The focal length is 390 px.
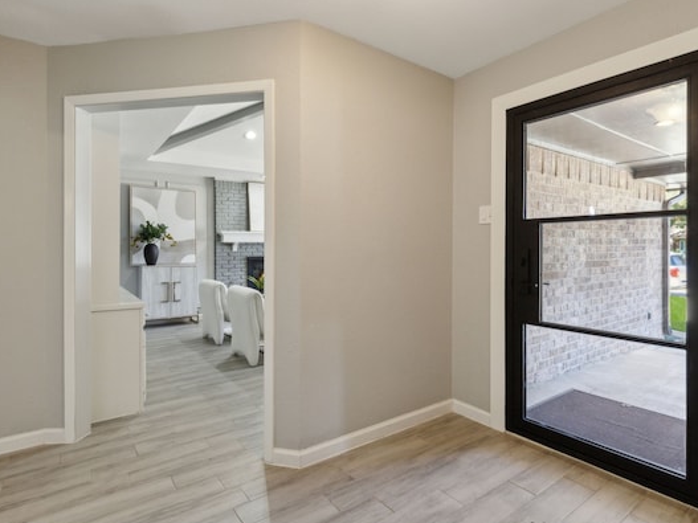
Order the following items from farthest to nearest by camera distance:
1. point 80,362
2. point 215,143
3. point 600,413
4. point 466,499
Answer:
1. point 215,143
2. point 600,413
3. point 80,362
4. point 466,499

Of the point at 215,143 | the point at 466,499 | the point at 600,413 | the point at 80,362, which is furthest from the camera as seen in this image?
the point at 215,143

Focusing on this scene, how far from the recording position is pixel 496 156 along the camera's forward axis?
101 inches

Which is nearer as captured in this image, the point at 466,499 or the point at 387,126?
the point at 466,499

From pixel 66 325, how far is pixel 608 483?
3087 mm

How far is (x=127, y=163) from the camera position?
5591 mm

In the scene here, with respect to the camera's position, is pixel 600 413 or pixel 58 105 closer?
pixel 58 105

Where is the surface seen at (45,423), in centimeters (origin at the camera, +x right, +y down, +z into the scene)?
(-183, 97, 228)

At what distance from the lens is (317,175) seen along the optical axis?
7.08 feet

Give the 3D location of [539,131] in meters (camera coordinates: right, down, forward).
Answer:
(1.17, -0.80, 2.46)

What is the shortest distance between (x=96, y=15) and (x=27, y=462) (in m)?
2.44

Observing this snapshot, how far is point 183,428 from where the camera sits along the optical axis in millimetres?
2573

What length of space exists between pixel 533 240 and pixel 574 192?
35cm

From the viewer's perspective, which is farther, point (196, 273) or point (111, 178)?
point (196, 273)

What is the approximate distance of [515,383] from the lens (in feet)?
8.30

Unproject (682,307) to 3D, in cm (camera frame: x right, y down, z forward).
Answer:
(157, 22, 194)

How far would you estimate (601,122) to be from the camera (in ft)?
7.41

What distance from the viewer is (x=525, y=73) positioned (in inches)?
96.3

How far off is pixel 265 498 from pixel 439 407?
1.41m

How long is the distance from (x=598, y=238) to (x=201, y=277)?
574 cm

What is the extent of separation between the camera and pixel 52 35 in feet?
6.87

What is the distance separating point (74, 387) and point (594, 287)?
3111 millimetres

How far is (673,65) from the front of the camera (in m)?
1.88
